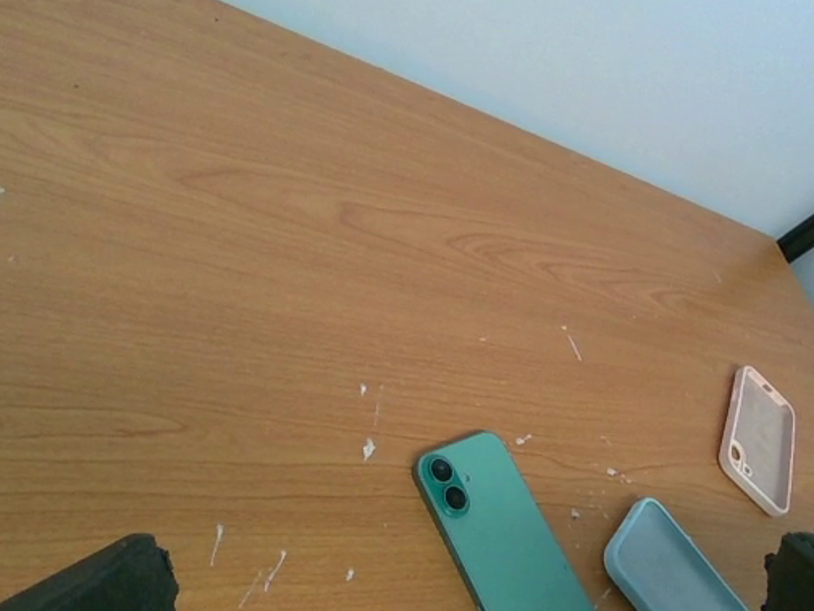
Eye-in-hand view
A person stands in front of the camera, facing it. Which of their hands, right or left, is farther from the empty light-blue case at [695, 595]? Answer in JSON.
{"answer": "right"}
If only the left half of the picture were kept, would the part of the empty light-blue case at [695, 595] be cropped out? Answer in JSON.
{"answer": "yes"}
